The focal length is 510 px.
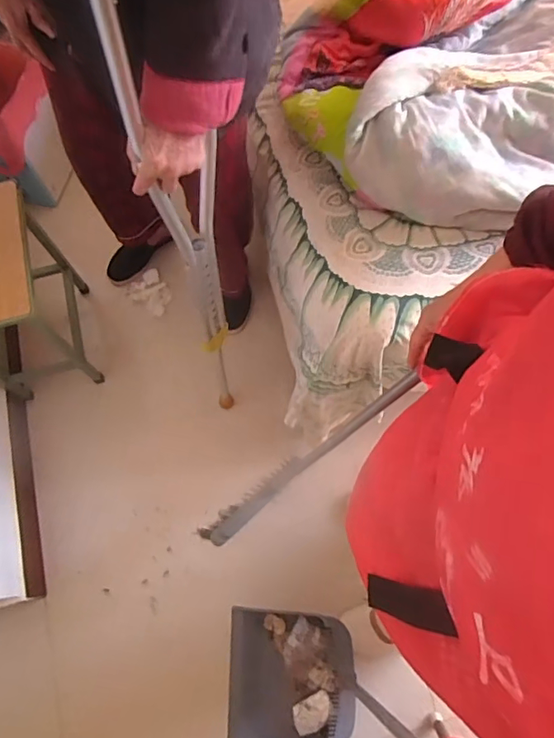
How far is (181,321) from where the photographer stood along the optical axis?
143.3 cm

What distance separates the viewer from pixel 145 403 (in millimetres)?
1355

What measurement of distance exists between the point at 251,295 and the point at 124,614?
825 mm

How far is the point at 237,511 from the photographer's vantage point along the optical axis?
1.071 m

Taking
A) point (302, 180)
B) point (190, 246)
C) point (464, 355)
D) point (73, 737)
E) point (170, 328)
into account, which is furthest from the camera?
point (170, 328)

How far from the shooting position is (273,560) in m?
1.204

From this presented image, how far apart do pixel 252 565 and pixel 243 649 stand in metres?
0.221

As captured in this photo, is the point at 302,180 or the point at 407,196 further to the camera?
the point at 302,180

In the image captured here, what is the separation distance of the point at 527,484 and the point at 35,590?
121.9cm

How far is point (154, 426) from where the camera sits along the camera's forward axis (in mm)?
1339

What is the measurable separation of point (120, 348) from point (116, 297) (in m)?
0.159

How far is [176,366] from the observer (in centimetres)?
139.7

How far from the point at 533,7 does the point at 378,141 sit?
438 mm

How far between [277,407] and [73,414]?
0.532m

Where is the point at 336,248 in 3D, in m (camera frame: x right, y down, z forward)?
(0.102, -0.208, 0.893)

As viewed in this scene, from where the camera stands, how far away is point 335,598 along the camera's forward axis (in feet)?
3.840

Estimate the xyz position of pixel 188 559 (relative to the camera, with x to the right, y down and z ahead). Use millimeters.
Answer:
(-210, 449, 1212)

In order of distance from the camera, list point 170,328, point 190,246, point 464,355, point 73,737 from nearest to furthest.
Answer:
1. point 464,355
2. point 190,246
3. point 73,737
4. point 170,328

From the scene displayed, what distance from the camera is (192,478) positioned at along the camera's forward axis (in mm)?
1303

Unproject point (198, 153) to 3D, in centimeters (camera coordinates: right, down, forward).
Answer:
(-10.0, -27.2, 64.5)

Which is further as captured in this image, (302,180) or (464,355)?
(302,180)

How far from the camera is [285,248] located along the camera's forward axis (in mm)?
1013

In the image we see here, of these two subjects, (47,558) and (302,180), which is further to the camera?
(47,558)
